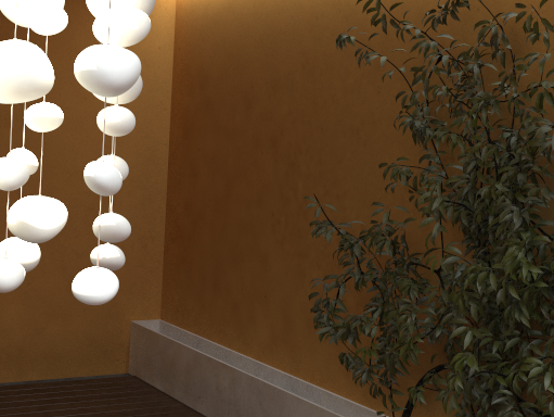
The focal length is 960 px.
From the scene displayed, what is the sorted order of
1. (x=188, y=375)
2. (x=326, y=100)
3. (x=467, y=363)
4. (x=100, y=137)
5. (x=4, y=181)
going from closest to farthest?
(x=4, y=181) → (x=467, y=363) → (x=326, y=100) → (x=188, y=375) → (x=100, y=137)

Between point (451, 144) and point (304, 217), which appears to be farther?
point (304, 217)

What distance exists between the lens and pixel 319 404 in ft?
18.5

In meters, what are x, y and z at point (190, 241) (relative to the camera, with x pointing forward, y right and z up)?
(7.01, -0.64, -0.24)

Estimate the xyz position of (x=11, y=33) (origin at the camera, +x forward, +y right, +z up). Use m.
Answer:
(6.56, -1.86, 1.23)

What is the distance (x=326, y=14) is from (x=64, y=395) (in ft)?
10.1

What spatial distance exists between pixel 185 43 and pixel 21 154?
202 inches

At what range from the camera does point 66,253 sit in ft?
22.7

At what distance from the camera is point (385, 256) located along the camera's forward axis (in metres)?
5.18

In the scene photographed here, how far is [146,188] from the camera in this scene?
7.24m

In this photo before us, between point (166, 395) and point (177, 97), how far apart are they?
7.22ft

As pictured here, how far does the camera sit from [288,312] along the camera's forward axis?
5.94 metres

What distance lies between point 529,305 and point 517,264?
0.63ft

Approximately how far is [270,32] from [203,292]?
6.31ft

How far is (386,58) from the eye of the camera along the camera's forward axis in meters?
4.82

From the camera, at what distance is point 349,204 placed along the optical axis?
214 inches

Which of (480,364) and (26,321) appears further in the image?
(26,321)

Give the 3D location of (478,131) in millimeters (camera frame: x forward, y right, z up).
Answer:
(4388, 896, 344)

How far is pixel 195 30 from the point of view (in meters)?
6.97

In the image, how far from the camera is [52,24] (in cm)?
190

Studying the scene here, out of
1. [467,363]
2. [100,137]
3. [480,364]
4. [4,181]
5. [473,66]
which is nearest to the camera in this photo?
[4,181]

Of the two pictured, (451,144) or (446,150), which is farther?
(446,150)

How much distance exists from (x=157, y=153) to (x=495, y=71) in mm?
3345
